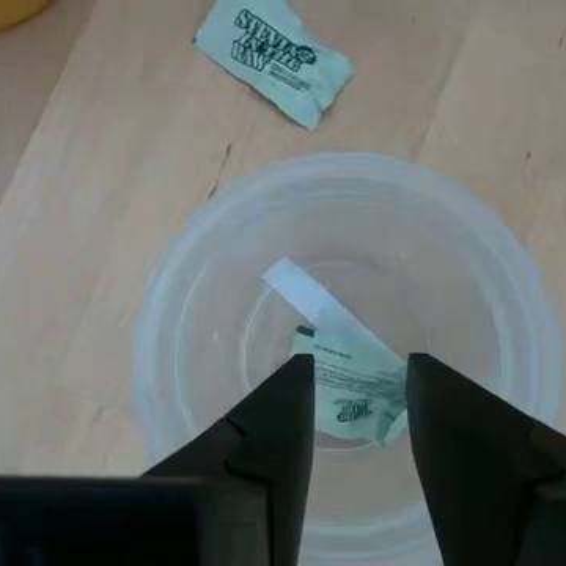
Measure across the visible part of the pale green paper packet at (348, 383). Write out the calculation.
True size ≈ 3.0 cm
Opposite edges: (327, 432), (363, 350)
Apparent size = √((363 - 327)² + (432 - 350)²) = 90 px
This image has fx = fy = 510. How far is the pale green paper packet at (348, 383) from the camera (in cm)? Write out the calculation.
Depth = focal length × true size / apparent size = 510 × 3.0 / 90 = 17.0 cm
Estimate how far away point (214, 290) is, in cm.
14.7
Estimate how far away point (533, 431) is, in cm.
7.0
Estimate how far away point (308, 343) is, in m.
0.179
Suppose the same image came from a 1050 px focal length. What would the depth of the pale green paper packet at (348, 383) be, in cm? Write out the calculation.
Depth = focal length × true size / apparent size = 1050 × 3.0 / 90 = 35.0 cm
